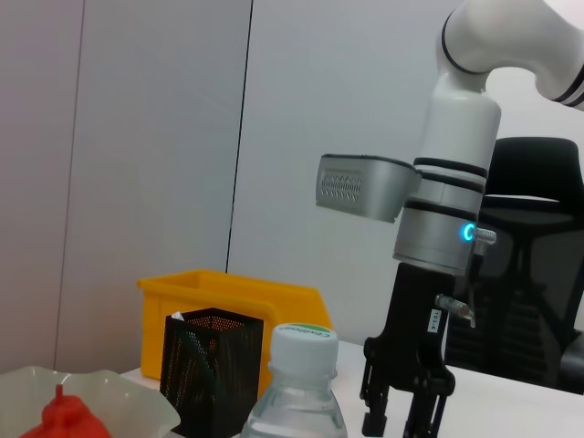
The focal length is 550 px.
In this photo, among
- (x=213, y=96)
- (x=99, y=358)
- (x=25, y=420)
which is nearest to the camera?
(x=25, y=420)

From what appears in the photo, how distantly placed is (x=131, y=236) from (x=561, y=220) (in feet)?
4.378

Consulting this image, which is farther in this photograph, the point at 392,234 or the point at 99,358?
the point at 392,234

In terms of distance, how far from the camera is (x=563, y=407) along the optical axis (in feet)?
2.319

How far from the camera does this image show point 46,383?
1.663 feet

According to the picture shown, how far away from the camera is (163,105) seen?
789 mm

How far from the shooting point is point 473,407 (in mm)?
681

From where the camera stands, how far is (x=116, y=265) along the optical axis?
729 millimetres

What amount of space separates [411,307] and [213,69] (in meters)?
0.600

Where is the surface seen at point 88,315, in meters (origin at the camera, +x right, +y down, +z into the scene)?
(-0.243, 0.117, 0.692)

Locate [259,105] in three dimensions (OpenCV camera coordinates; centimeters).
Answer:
(-4.6, -20.6, 98.9)

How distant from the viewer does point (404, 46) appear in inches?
35.77

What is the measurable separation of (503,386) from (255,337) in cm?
40.9

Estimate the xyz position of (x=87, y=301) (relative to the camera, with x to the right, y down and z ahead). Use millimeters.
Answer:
(-244, 99, 687)

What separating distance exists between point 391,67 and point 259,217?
1.107 ft

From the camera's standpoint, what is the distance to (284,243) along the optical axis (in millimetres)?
978

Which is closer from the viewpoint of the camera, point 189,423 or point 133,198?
point 189,423

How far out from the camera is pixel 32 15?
57.7 centimetres

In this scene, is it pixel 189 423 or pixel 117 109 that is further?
pixel 117 109

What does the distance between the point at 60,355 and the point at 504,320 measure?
4.416 feet

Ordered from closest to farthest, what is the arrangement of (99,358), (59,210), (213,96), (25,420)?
(25,420)
(59,210)
(99,358)
(213,96)

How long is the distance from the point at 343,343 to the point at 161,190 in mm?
385

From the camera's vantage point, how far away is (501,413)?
26.31 inches
